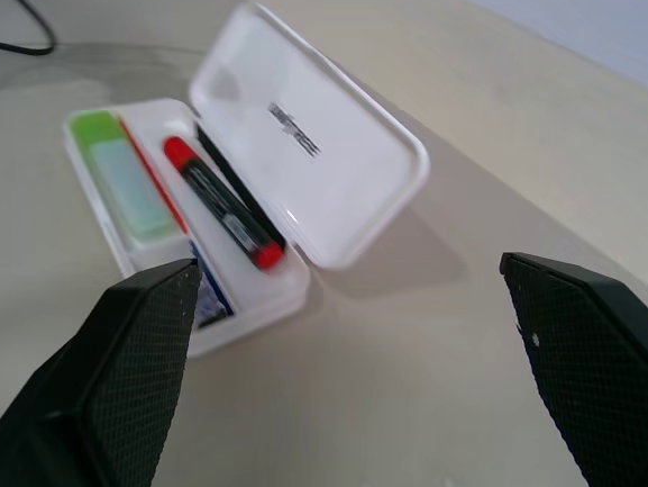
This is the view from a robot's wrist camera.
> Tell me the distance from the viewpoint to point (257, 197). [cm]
Roughly 27.9 centimetres.
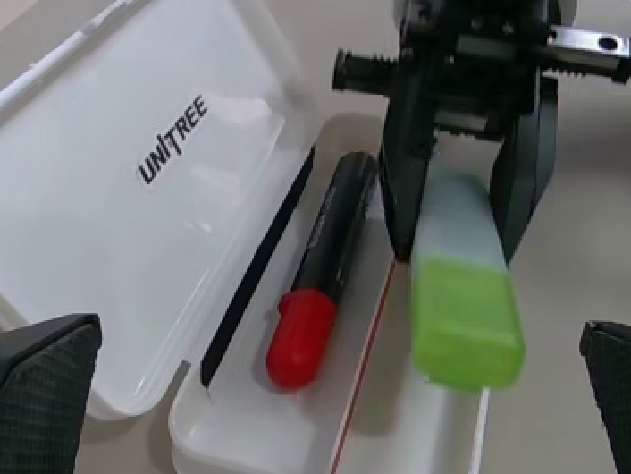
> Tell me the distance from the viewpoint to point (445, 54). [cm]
Roughly 22.8 centimetres.
